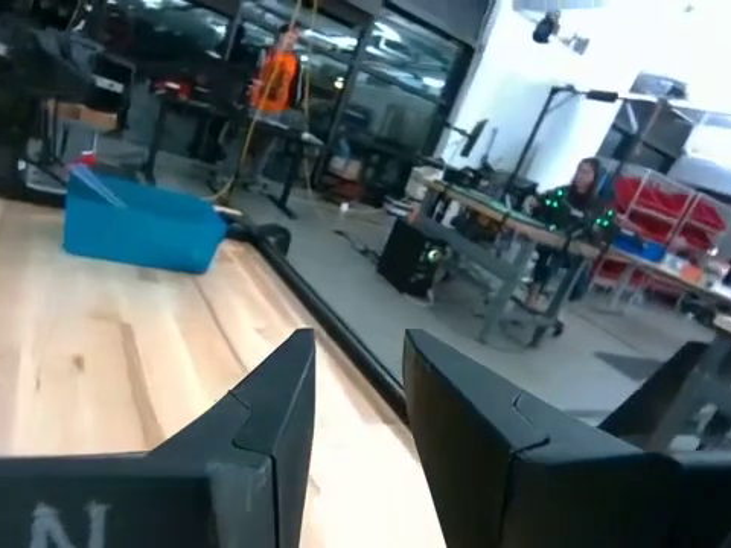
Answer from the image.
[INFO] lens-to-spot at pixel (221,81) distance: 3.72 m
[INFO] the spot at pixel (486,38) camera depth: 5.26 m
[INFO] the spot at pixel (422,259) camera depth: 3.78 m
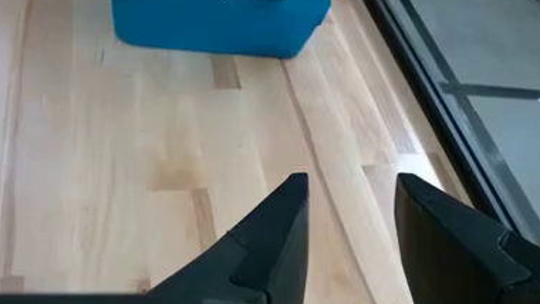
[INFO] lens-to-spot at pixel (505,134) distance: 1.83 m
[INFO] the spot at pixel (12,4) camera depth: 0.39 m
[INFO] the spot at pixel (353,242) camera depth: 0.34 m
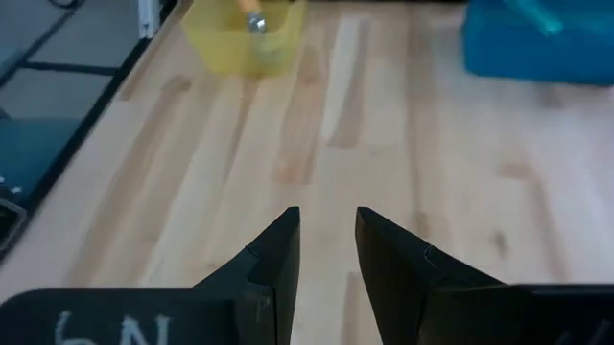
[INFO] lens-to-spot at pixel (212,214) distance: 0.30 m
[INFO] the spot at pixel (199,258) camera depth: 0.28 m
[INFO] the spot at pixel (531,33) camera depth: 0.31 m
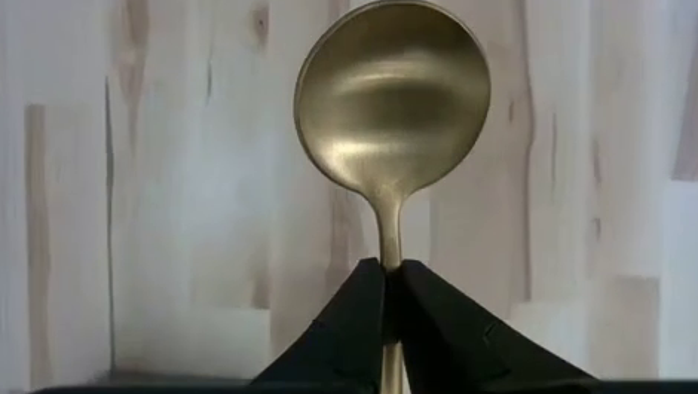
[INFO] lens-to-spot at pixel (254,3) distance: 0.26 m
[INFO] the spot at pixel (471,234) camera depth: 0.26 m
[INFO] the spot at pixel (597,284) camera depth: 0.27 m
